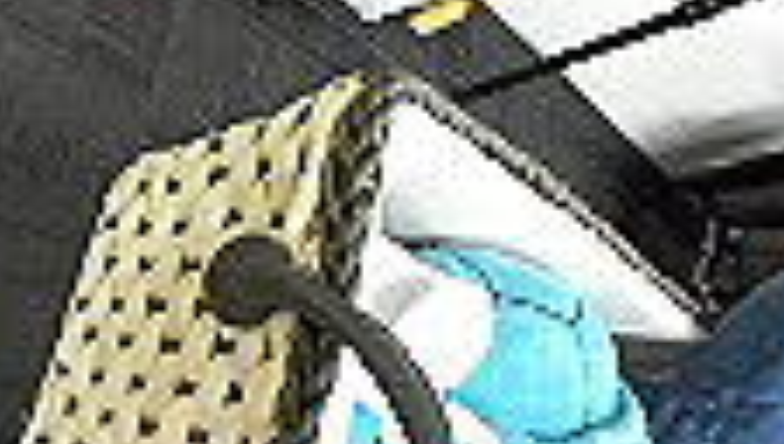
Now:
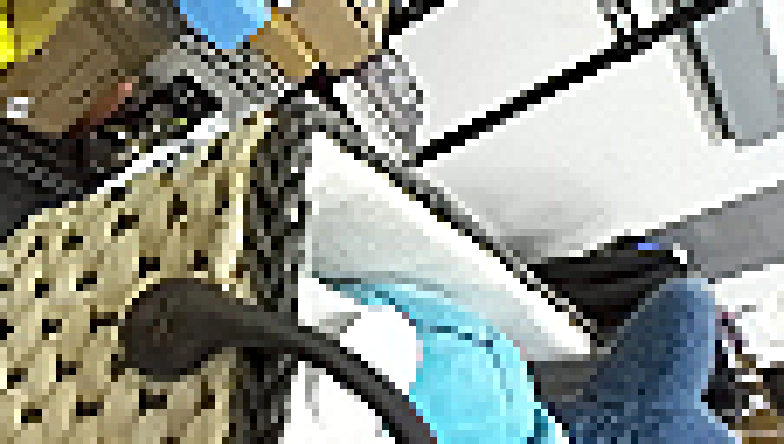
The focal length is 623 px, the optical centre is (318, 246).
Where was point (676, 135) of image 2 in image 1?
out of view
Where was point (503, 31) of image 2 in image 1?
out of view
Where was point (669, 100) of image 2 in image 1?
out of view
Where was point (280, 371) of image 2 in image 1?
moved
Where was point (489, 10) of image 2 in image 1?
out of view
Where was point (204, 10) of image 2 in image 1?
out of view
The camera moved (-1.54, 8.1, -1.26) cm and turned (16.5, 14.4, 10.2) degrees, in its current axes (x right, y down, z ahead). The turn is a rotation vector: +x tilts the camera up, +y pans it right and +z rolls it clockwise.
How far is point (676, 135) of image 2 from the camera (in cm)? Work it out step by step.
Same point in image 1: out of view, so can't triangulate
Depth by eye ≈ 168.5 cm
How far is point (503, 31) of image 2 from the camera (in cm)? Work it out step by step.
Same point in image 1: out of view, so can't triangulate
Depth by eye ≈ 135.5 cm
